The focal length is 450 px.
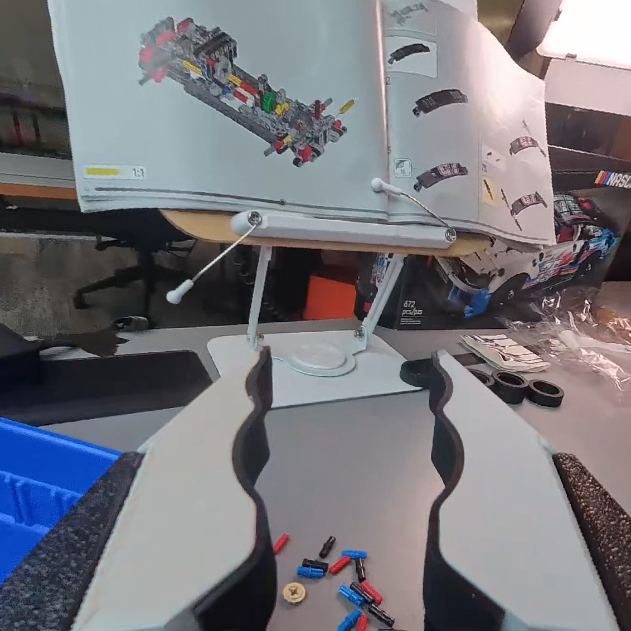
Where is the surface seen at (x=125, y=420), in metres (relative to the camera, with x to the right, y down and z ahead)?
(-0.158, 0.092, 0.386)

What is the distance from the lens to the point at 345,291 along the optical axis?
2.255 meters

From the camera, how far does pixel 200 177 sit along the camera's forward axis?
38.5 centimetres

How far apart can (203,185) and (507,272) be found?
1.549 feet

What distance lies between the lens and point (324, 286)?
2332mm

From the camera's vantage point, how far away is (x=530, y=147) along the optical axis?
541 millimetres

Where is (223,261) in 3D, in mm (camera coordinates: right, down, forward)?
(-545, -292, 2950)

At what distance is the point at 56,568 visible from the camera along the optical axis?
6.7 cm

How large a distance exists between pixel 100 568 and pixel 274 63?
40.8cm

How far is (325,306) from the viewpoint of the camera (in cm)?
235.1

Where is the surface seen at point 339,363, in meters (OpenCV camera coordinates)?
(0.029, 0.058, 0.503)

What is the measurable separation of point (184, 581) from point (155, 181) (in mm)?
357

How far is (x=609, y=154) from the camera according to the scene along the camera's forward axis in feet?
2.274

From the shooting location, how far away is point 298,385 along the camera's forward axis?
0.464m

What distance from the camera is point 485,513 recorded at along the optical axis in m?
0.071
